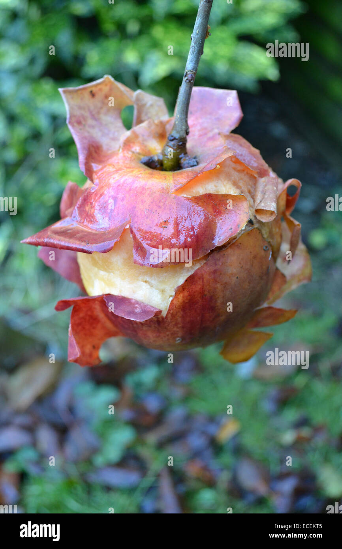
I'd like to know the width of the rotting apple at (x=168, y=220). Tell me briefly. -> The estimated width of the rotting apple at (x=168, y=220) is 10 cm.
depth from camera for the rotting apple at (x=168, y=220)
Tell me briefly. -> In camera coordinates, the rotting apple at (x=168, y=220) has a depth of 22 cm.
